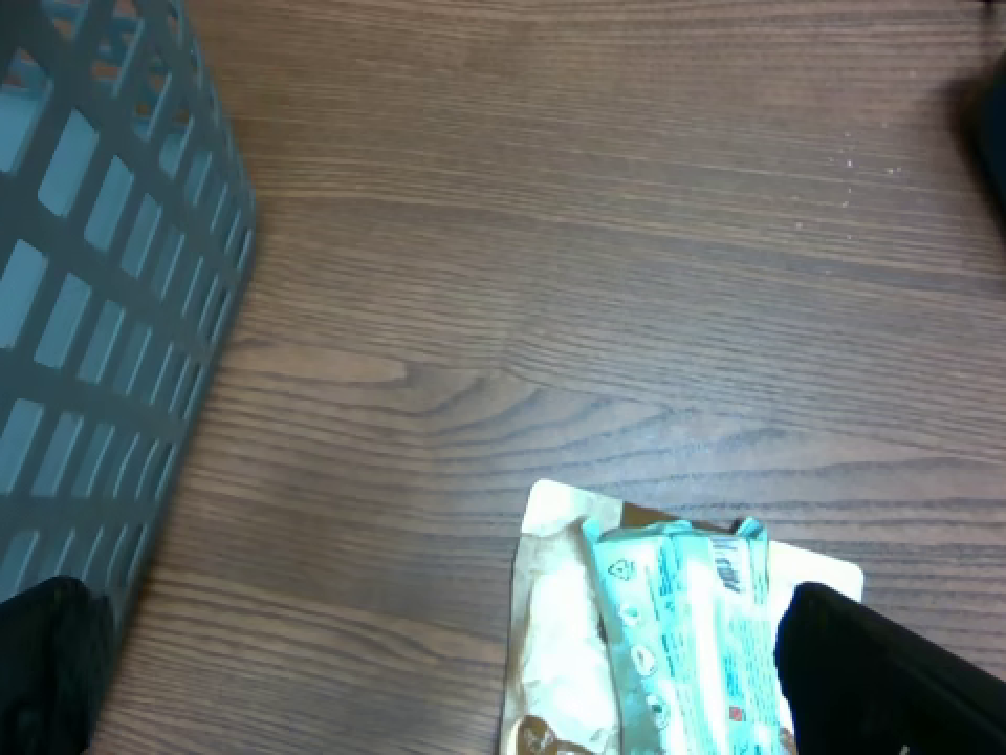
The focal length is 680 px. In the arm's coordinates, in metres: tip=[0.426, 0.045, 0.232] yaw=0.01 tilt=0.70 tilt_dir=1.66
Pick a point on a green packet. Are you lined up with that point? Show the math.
Green packet: pixel (682, 575)
Going straight down, the gripper lands at: (453, 570)
Error right in the image ~ 0.097 m
Error up in the image ~ 0.000 m
Image right, in the arm's axes = (cos(yaw), sin(yaw)) = (cos(0.01), sin(0.01)) = (1.000, 0.010)
Image up, in the arm's axes = (-sin(yaw), cos(yaw)) = (-0.010, 1.000)
Move = error right * image right + error up * image up = 0.097 * (1.000, 0.010) + 0.000 * (-0.010, 1.000) = (0.097, 0.001) m
Goal = tip + move = (0.426, 0.045) + (0.097, 0.001) = (0.523, 0.046) m
Length of the move = sqrt(0.097**2 + 0.001**2) = 0.097 m
Lined up (within 0.02 m)? 0.097 >= 0.02, so no
